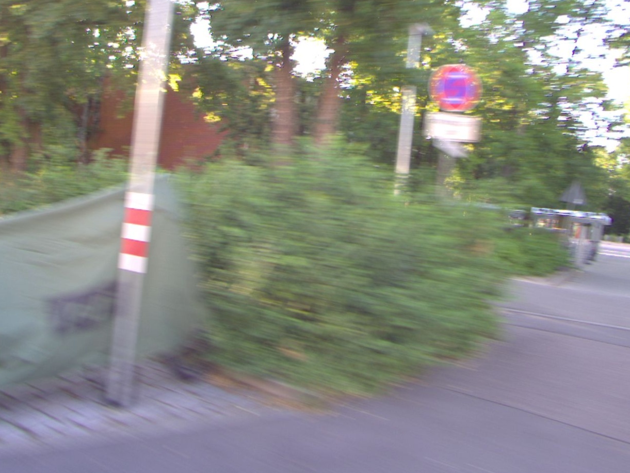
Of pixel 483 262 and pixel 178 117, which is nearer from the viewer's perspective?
pixel 483 262

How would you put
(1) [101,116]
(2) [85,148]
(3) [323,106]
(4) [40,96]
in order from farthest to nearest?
(1) [101,116] > (2) [85,148] > (4) [40,96] > (3) [323,106]

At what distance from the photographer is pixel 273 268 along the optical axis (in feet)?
14.3

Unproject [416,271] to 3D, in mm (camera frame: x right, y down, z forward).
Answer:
(992, 327, 5067)

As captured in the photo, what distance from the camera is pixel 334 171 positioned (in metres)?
5.03

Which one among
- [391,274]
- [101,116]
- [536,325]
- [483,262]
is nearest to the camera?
[391,274]

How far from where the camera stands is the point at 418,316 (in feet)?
14.5

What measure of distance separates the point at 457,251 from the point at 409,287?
4.50 feet

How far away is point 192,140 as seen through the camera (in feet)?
97.9

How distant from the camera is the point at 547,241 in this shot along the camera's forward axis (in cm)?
1716

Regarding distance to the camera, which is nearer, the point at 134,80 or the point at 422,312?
the point at 422,312

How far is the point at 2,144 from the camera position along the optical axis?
35.5 ft

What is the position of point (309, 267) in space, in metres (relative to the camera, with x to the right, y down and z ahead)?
(-0.04, 0.24, 4.11)

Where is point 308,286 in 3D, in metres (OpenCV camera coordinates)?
(-0.06, 0.40, 4.25)

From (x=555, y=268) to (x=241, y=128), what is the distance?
1357 cm

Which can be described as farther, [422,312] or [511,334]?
[511,334]

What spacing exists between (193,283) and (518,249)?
12.3 m

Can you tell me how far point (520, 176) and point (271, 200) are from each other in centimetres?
1179

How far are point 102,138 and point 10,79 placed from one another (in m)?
26.0

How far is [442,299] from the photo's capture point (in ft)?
16.6

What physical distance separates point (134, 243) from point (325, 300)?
159 cm

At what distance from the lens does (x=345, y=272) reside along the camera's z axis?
4.28m

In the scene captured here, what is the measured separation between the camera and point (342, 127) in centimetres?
2016
